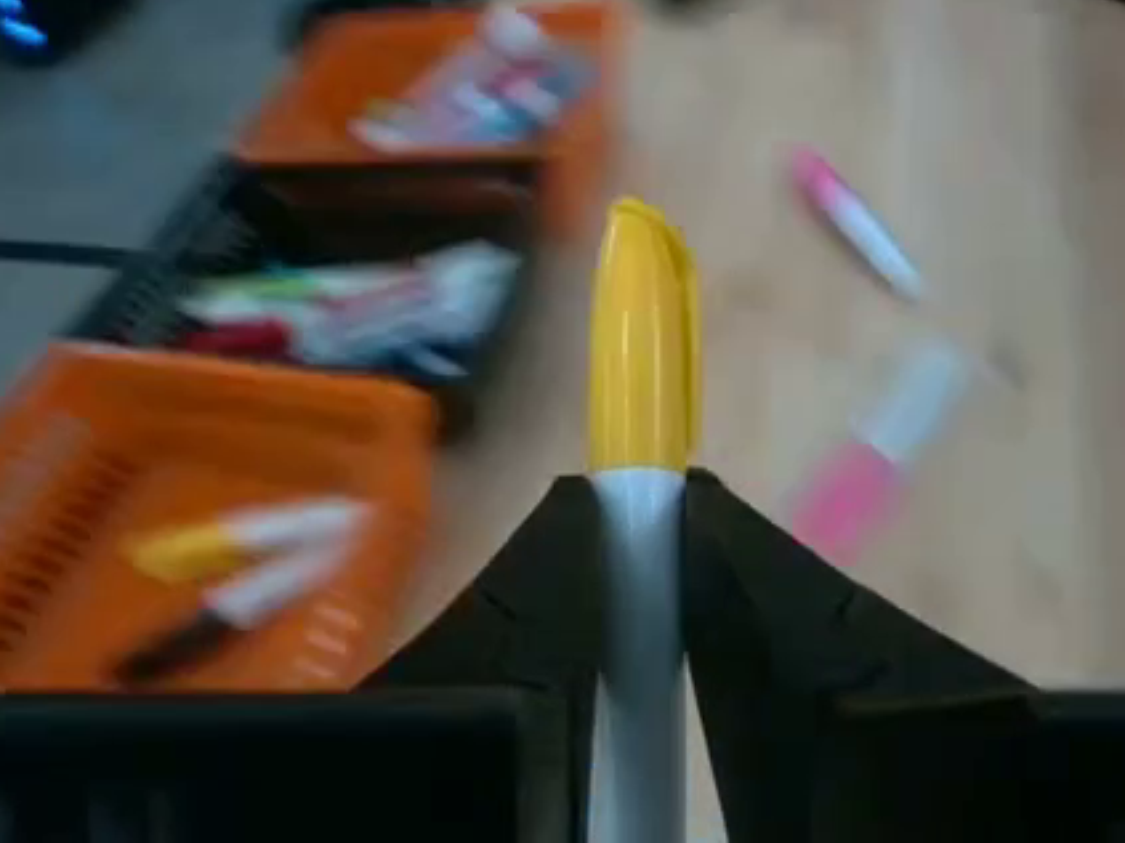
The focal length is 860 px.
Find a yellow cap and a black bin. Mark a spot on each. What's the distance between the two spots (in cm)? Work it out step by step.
Yellow cap: pixel (636, 323), depth ≈ 11.2 cm
Black bin: pixel (347, 309), depth ≈ 32.6 cm
Difference in the image plane ≈ 9.3 cm
Depth difference = 32.6 - 11.2 = 21.4 cm
Total distance = sqrt(difference in the image plane^2 + depth difference^2) = sqrt(9.3^2 + 21.4^2) = 23.3 cm
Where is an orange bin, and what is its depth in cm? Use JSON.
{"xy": [163, 511], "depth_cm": 31.2}
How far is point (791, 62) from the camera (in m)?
0.417
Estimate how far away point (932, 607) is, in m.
0.230
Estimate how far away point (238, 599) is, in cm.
27.2
